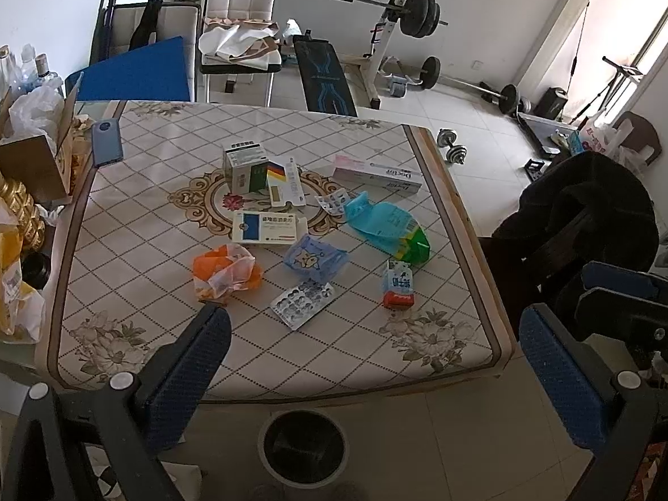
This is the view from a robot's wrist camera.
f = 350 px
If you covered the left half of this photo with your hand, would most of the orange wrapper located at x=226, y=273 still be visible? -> no
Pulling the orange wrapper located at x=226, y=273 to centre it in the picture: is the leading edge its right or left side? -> right
